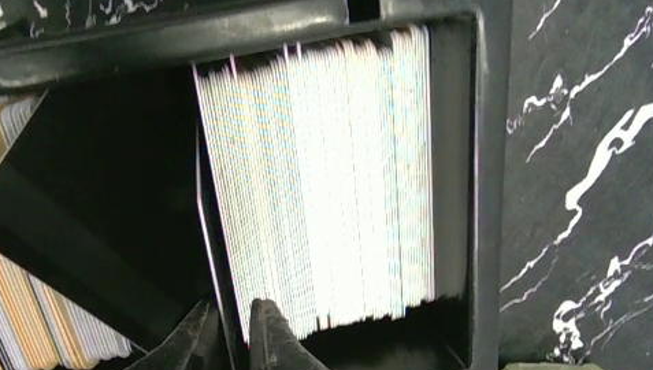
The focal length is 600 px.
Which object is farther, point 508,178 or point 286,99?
point 508,178

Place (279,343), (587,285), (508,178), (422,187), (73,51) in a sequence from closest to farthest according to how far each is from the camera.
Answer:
(279,343) < (73,51) < (422,187) < (508,178) < (587,285)

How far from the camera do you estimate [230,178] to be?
0.531ft

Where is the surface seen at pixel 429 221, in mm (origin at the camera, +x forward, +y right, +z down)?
(187, 31, 11)

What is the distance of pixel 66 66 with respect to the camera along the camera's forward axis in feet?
0.418

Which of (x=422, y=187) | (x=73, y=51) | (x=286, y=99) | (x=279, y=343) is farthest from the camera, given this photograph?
(x=422, y=187)

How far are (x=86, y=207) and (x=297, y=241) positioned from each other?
6.1 cm

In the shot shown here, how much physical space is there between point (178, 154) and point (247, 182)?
2.1cm

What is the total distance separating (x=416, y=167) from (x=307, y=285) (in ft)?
0.157

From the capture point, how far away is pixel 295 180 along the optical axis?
168 millimetres

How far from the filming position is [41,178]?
0.494 feet

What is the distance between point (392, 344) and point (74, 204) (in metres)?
0.108

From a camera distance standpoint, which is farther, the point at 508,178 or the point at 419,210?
the point at 508,178

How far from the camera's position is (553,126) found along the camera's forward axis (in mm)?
249

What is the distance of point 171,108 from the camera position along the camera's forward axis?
159 mm

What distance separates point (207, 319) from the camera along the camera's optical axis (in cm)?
12.7

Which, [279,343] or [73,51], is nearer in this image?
[279,343]

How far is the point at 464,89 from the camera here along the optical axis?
0.166 meters

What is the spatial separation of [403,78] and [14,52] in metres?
0.098

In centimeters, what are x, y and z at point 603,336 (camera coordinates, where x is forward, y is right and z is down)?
(30.1, 13.6, 7.5)

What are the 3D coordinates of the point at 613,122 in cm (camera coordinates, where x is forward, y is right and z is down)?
(25.6, 11.6, -2.4)

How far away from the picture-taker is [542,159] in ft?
0.831

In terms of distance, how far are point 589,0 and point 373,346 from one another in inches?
5.89
